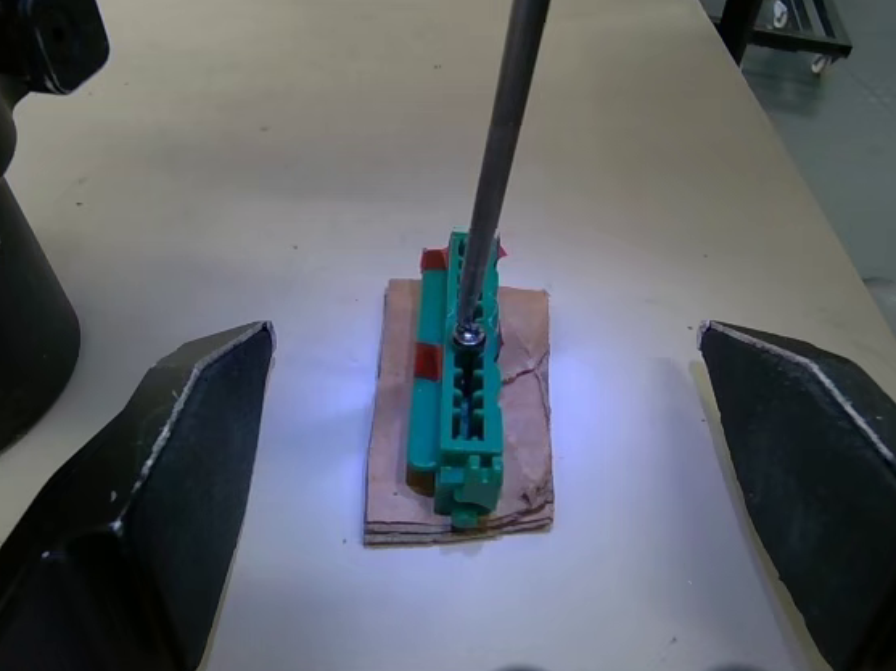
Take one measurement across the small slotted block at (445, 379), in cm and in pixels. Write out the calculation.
Physical size ≈ 1.3 cm
Opposite edges: (415, 379), (499, 379)
Size in pixels = 499 - 415 = 84 px
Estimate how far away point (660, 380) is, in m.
0.105
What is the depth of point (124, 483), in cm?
6.1
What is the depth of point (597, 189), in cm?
13.9
